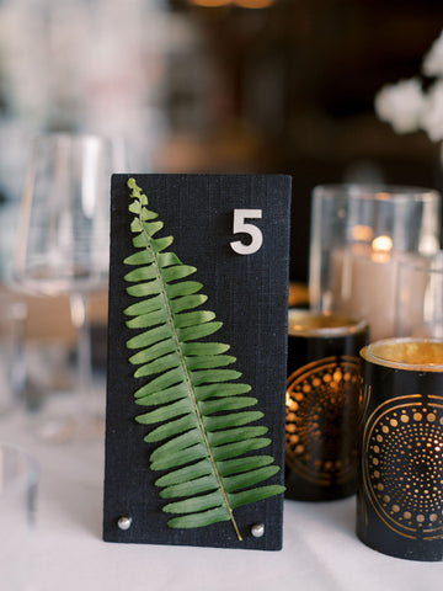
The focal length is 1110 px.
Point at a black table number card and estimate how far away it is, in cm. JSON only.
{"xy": [196, 358], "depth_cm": 60.6}
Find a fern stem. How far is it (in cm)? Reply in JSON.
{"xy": [187, 372], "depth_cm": 60.7}
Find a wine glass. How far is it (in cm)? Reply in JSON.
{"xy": [67, 246], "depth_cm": 79.7}
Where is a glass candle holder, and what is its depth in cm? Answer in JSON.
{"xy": [323, 405], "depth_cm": 65.2}
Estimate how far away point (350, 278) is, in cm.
74.7
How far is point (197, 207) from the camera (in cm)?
60.5
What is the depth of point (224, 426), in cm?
60.4
